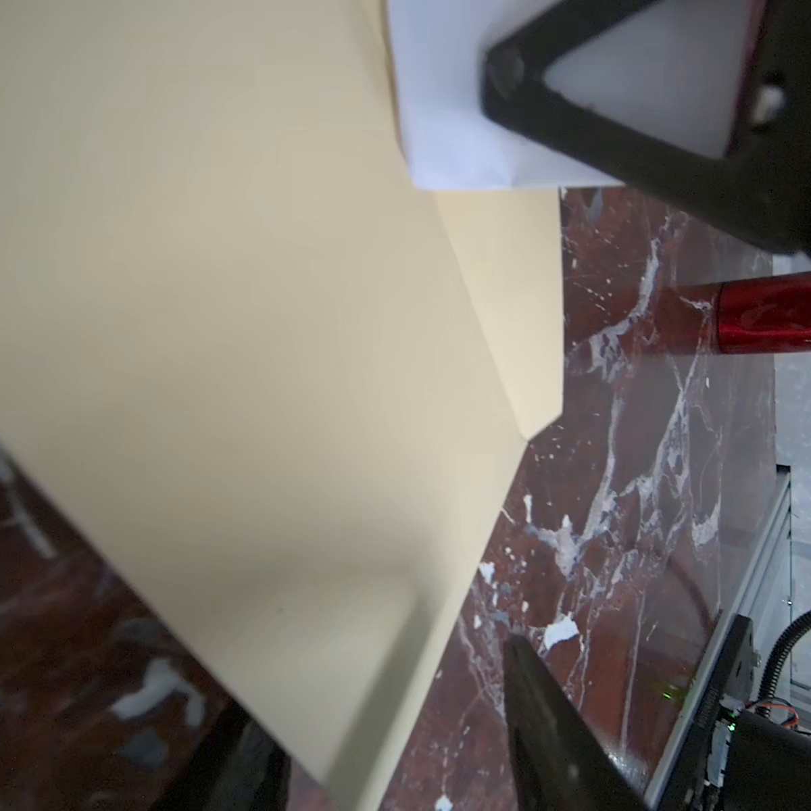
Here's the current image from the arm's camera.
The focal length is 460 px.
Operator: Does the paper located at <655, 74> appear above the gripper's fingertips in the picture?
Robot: yes
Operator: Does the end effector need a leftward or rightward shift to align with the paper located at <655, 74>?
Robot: right
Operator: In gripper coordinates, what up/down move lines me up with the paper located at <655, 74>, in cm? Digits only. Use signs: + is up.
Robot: 10.3
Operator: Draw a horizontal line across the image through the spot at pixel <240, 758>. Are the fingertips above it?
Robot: yes
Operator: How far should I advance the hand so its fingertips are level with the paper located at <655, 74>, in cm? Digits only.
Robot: 5.6
